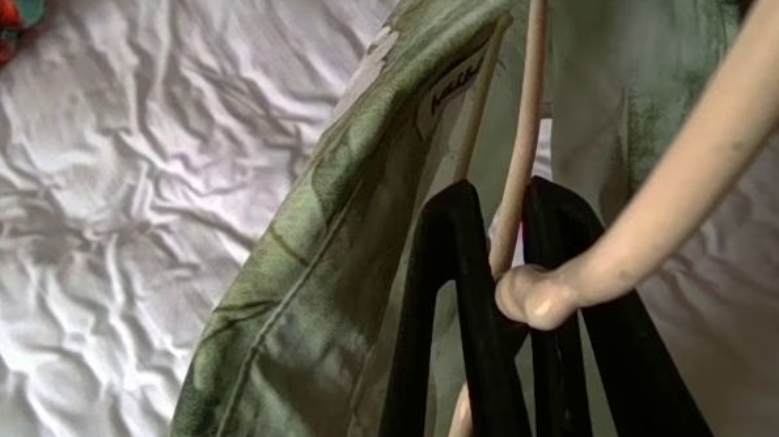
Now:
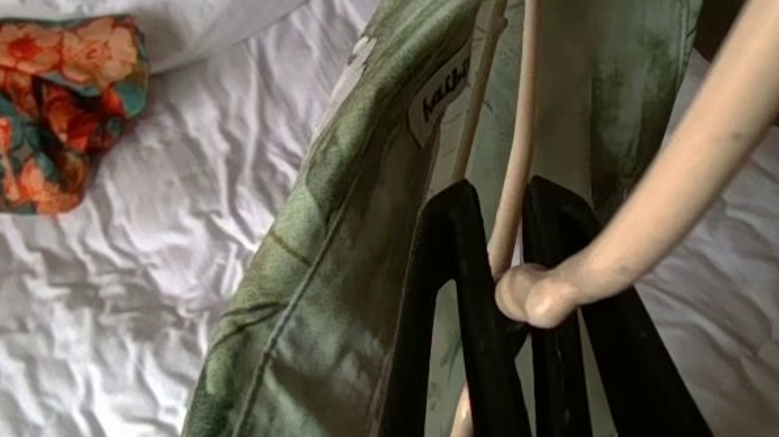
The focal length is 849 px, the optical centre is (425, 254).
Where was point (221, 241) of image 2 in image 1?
[131, 159]
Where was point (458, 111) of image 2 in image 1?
moved
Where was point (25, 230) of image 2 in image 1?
out of view
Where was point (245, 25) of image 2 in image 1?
out of view
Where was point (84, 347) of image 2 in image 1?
out of view
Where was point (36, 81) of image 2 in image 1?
out of view
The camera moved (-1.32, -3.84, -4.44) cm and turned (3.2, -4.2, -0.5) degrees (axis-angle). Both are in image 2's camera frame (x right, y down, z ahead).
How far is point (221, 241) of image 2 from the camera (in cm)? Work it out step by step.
In image 1: (131, 159)
Lens distortion: small
With the camera's turn undone = (131, 159) rotated by (-3.2, 4.2, 0.5) degrees = (201, 206)
Disparity in y = 206 - 241 = -35 px
Pixels from centre = 206 - 254 = -48 px
Depth = (focal length * move down - pixels from centre * move ahead) / disparity = (849 * (-3.84) - (-48) * (-4.44)) / (-35) = (-3260.16 - 213.12) / (-35) = -3473.28 / (-35) = 99.2 cm
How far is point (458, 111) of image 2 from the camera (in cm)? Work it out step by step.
In image 1: it moved, so can't triangulate
Estimated depth ≈ 17.8 cm
